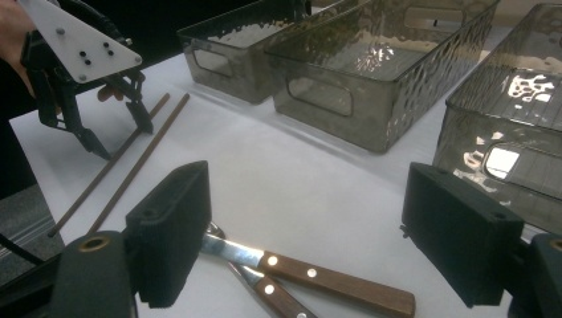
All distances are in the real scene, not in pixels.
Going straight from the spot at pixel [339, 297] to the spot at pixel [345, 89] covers 16.9 cm.
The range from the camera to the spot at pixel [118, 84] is 31.5 cm.
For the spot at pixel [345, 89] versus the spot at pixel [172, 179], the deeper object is the spot at pixel [345, 89].
